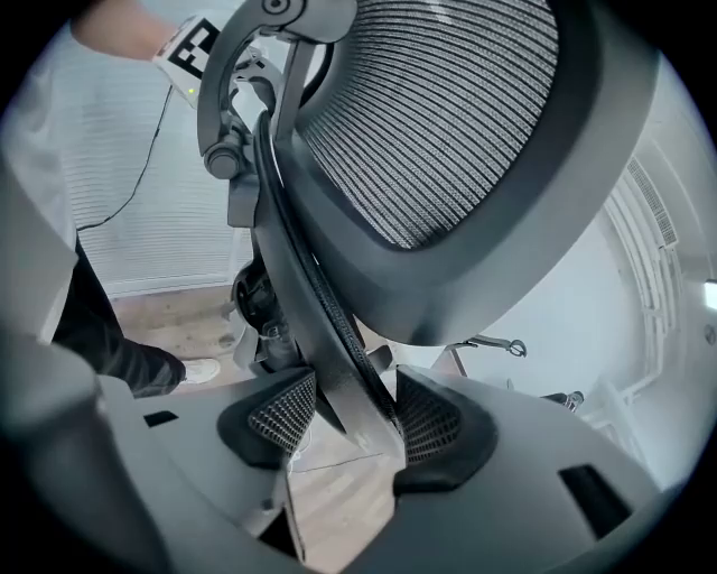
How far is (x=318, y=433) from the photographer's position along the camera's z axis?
0.858 metres

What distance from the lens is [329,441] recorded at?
2.836 feet

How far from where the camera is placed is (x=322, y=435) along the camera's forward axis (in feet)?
2.819
